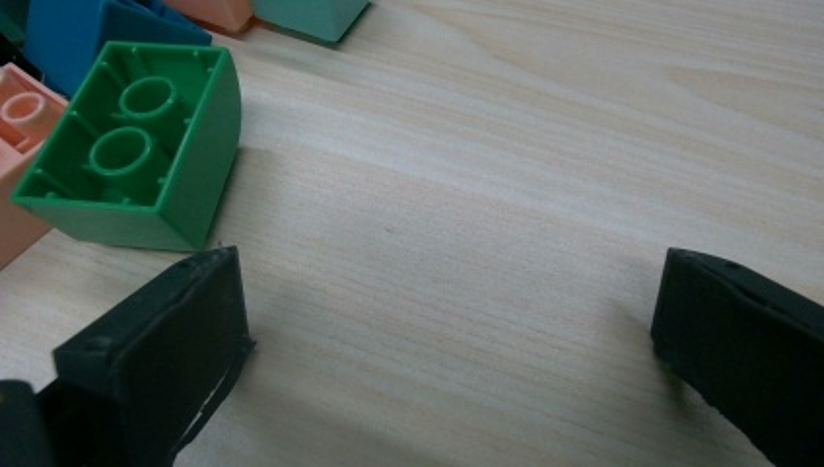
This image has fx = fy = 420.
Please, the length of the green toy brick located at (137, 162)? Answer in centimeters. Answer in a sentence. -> A ruler laid along the green toy brick located at (137, 162) would read about 5.2 cm.
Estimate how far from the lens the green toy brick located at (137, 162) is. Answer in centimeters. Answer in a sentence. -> Measured from the camera, the green toy brick located at (137, 162) is 9.2 cm away.
